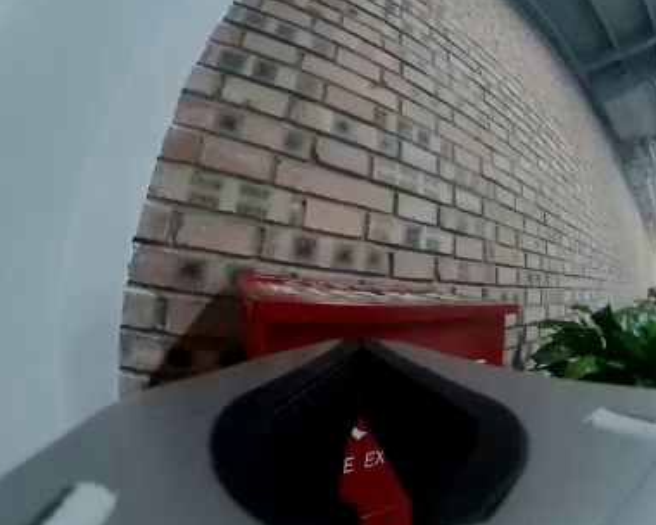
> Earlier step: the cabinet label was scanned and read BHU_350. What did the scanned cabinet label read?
The scanned cabinet label read BHU_350.
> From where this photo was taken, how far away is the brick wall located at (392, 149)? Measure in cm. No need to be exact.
49 centimeters
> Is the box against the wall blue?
No, the box against the wall is red.
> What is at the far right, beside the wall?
It is a plant with green leaves.
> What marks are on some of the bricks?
Some of the bricks have dark, blurry spots on them.
